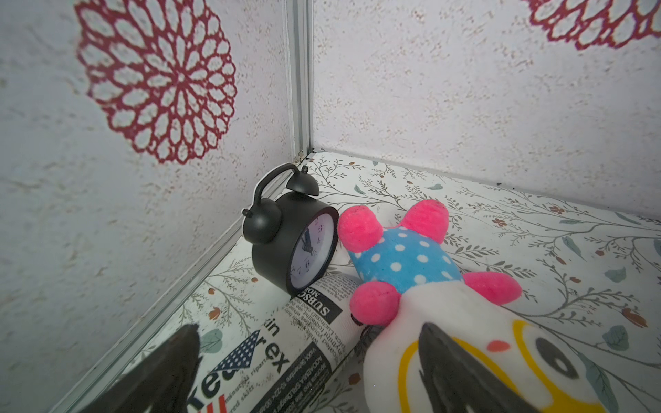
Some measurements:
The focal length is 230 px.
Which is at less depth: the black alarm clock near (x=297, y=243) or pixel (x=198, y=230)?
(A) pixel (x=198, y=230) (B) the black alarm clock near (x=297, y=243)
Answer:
B
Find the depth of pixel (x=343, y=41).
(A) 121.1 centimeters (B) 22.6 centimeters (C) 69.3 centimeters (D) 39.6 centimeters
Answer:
D
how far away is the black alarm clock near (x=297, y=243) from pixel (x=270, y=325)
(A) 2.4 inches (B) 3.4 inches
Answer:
A
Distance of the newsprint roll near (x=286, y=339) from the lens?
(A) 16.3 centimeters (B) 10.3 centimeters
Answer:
A
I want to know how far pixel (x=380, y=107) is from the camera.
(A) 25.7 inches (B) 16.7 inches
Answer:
B
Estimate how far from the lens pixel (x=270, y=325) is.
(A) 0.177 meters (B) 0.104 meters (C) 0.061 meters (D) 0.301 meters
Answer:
A
